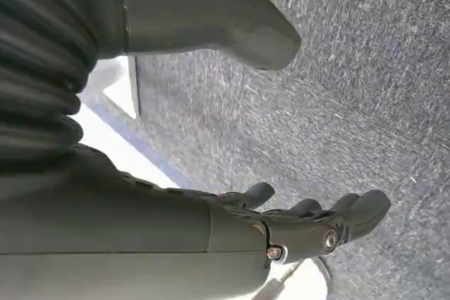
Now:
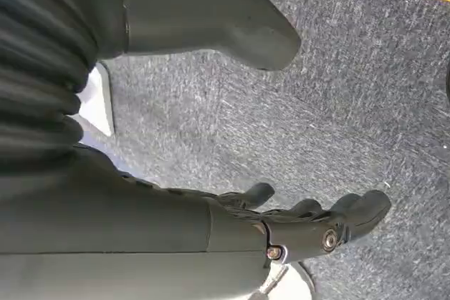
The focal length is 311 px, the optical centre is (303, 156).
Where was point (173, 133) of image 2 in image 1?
[195, 117]
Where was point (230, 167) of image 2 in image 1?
[251, 154]
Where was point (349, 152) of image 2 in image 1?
[375, 144]
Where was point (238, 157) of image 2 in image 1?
[260, 144]
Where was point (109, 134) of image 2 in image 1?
[134, 116]
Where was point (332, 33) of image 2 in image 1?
[363, 18]
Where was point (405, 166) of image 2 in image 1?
[433, 161]
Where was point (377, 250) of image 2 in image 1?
[398, 246]
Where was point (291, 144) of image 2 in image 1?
[314, 134]
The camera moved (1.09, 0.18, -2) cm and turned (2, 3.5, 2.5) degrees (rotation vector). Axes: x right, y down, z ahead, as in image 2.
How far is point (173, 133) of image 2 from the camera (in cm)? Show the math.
Same point in image 1: (195, 117)
Lens distortion: small
With the camera's turn undone = (195, 117) rotated by (-2, -3.5, -2.5) degrees = (172, 132)
Parallax in x = 172 − 173 = -1 px, too small to triangulate
Depth ≈ 111.5 cm
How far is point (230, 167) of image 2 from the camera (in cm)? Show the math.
Same point in image 1: (251, 154)
Lens distortion: small
With the camera's turn undone = (251, 154) rotated by (-2, -3.5, -2.5) degrees = (231, 168)
Parallax in x = 231 − 230 = 1 px, too small to triangulate
Depth ≈ 104.5 cm
